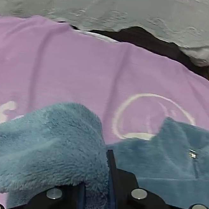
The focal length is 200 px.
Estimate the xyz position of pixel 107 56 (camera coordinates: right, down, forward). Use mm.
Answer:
(8, -110, 440)

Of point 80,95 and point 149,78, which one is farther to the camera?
point 149,78

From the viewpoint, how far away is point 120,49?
47.0 centimetres

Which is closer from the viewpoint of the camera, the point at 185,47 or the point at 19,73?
the point at 19,73

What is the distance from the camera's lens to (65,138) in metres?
0.095

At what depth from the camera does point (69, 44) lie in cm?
45.0

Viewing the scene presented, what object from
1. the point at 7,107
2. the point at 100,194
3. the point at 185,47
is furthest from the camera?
the point at 185,47

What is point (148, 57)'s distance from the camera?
0.467 meters

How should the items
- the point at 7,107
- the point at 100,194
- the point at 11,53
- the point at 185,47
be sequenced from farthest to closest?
the point at 185,47 → the point at 11,53 → the point at 7,107 → the point at 100,194

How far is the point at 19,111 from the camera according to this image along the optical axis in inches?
12.11

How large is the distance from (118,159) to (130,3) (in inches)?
16.87

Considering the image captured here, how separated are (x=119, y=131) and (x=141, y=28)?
353 millimetres

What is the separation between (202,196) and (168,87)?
241 mm

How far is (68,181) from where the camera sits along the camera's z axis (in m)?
0.080

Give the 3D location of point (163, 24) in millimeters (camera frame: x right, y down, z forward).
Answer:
(172, -230, 511)

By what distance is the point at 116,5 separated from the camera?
0.508 meters

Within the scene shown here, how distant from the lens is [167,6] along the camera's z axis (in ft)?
1.554

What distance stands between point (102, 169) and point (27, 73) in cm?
33.3

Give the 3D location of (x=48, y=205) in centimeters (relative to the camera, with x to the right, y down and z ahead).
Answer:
(-2.1, 3.8, 6.5)

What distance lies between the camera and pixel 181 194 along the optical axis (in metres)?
0.244

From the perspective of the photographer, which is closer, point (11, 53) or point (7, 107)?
point (7, 107)

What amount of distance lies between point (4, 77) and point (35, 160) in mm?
340

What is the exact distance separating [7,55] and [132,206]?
0.445 metres
